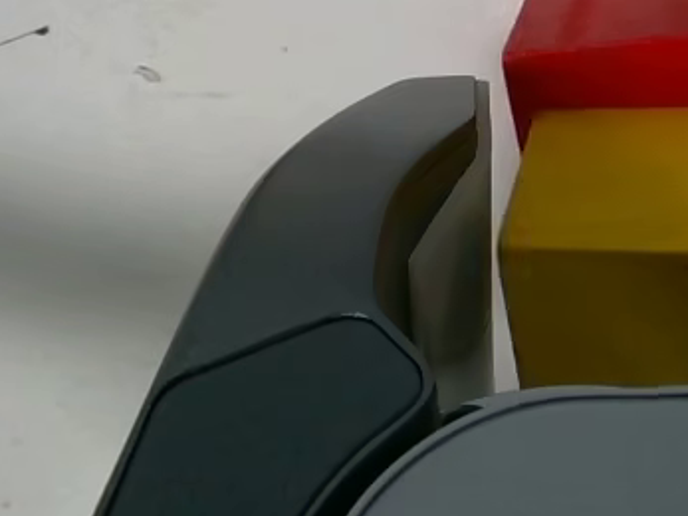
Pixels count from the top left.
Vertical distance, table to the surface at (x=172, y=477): 13.2 centimetres
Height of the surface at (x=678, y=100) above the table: 4.1 centimetres
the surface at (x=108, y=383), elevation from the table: 0.0 centimetres
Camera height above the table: 16.4 centimetres
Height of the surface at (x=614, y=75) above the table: 4.0 centimetres
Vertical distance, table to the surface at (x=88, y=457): 0.0 centimetres
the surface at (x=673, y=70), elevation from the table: 4.0 centimetres
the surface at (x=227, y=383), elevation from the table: 12.2 centimetres
